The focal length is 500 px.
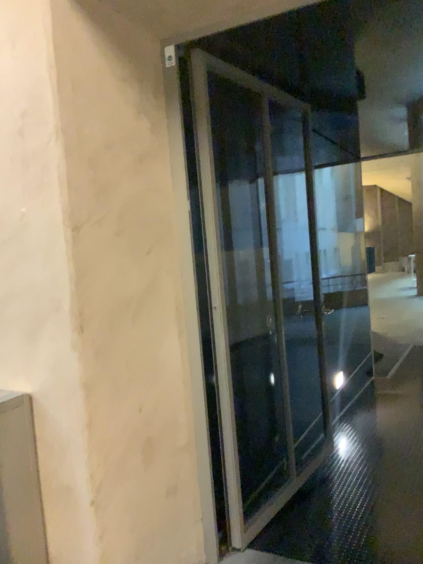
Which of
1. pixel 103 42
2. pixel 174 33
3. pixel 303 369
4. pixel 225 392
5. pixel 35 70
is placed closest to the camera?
pixel 35 70

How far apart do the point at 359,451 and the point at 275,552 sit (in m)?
1.18

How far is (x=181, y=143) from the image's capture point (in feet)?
7.80

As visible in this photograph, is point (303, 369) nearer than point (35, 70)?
No

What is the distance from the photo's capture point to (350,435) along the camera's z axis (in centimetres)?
365

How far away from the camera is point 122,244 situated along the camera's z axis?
2.15 meters

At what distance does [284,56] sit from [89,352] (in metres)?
2.28

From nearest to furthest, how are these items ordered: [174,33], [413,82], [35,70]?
1. [35,70]
2. [174,33]
3. [413,82]

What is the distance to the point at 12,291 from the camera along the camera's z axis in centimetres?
212

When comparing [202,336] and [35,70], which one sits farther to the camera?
[202,336]

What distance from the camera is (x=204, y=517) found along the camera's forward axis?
2484mm

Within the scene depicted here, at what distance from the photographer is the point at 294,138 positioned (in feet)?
11.3

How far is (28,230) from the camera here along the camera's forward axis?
2019mm

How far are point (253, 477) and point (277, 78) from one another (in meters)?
2.46

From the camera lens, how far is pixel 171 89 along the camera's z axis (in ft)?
7.74

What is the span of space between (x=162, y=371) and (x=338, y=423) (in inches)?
76.0

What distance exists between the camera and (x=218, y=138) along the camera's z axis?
104 inches

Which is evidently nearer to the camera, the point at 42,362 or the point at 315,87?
the point at 42,362

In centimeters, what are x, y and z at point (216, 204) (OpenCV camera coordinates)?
(2, -38, 246)

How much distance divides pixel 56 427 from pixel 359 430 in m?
2.46

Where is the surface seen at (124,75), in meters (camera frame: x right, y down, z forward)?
(-0.38, -0.90, 2.17)

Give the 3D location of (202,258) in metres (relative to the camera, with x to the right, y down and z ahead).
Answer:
(-0.04, -0.11, 2.42)

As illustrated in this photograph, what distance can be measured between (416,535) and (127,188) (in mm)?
2324
